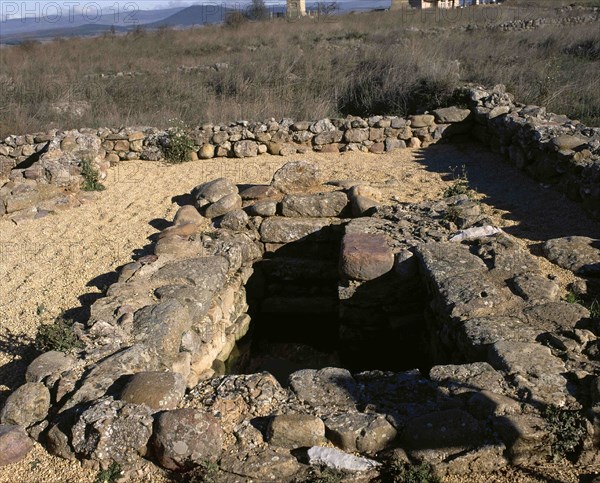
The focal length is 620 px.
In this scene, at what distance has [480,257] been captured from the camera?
5645mm

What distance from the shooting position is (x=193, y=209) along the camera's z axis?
7.41 m

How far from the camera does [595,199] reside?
6852 mm

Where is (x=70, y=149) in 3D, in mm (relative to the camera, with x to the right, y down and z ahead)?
(-3660, -1467, 9906)

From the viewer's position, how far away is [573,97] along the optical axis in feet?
36.5

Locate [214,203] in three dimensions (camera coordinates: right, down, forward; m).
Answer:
(-1.03, -0.46, 7.47)

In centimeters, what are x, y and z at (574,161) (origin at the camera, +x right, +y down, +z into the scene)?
(331, -96, 749)

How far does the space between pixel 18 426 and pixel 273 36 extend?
20748mm

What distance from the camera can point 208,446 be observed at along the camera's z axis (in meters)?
3.46

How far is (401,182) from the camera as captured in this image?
8.62 m

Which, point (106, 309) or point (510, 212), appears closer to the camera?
point (106, 309)

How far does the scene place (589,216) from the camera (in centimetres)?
688

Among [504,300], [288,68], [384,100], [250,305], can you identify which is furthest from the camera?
[288,68]

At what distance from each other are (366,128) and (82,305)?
20.1 ft

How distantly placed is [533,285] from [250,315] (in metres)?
3.07

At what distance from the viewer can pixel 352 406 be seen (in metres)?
3.84

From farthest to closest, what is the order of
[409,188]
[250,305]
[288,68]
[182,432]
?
[288,68] > [409,188] > [250,305] > [182,432]

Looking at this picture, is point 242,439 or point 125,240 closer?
point 242,439

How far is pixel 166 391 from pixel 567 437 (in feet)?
7.65

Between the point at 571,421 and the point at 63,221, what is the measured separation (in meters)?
6.49

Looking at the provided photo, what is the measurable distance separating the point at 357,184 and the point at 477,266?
8.86ft

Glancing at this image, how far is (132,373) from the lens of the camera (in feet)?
14.0

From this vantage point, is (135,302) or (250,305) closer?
(135,302)
